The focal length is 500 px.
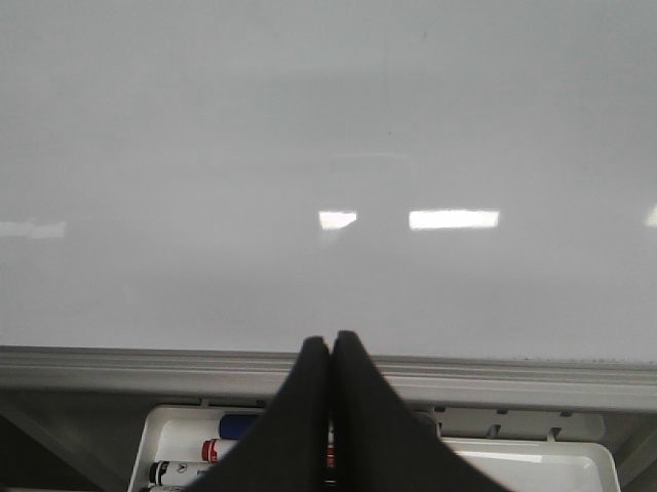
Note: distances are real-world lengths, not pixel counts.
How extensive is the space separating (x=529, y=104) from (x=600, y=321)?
92 millimetres

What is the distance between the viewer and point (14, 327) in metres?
0.223

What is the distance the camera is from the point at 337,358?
0.100 m

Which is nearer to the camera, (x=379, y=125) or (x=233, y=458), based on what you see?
(x=233, y=458)

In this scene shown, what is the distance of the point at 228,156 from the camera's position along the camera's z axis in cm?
20.9

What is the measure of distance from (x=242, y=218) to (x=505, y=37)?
127mm

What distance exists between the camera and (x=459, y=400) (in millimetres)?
204

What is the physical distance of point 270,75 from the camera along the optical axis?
8.02 inches

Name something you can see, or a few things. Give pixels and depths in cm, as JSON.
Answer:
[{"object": "marker tray", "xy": [534, 455], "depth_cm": 34.6}]

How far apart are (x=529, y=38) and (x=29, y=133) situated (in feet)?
0.678

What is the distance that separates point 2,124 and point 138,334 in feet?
0.346

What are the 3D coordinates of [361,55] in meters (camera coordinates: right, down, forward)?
(0.012, -0.071, 0.200)

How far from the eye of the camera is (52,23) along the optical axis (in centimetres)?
20.7

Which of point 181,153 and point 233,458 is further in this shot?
point 181,153

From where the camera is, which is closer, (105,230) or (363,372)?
(363,372)

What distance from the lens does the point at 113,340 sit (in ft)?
0.722

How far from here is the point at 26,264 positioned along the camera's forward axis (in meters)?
0.220

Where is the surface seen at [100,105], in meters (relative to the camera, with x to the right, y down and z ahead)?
(-0.096, -0.054, 0.210)
